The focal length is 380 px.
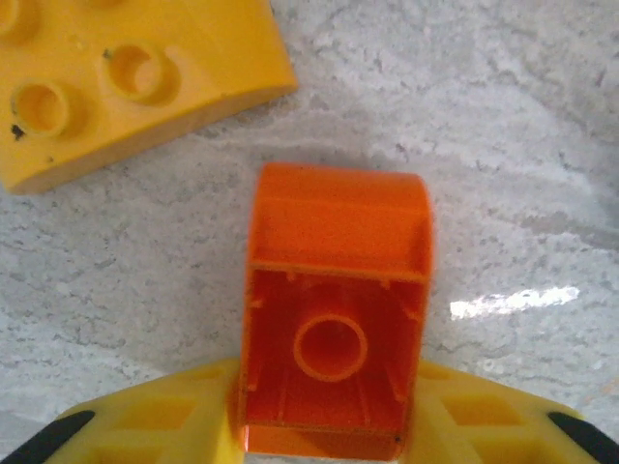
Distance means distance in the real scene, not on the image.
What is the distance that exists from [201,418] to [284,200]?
38 millimetres

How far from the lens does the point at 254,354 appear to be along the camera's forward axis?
0.073 meters

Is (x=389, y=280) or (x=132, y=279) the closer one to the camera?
(x=389, y=280)

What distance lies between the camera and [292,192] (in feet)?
0.217

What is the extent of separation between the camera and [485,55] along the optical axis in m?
0.079

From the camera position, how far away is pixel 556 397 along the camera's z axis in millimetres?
95

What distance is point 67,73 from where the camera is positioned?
0.061m

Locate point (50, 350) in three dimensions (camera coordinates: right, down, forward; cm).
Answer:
(-6.4, 2.9, 9.1)

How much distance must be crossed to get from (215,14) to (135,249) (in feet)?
0.173

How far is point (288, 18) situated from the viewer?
0.255ft

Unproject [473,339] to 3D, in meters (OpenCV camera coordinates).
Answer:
(0.039, 0.026, 0.091)

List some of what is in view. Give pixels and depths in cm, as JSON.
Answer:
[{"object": "orange brick", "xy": [334, 290], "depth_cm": 7.1}, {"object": "yellow brick", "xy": [116, 87], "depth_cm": 6.0}]

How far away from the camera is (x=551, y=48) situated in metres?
0.079

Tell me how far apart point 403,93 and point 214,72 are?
0.131 ft

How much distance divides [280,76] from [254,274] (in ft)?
0.122

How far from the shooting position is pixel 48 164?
64mm
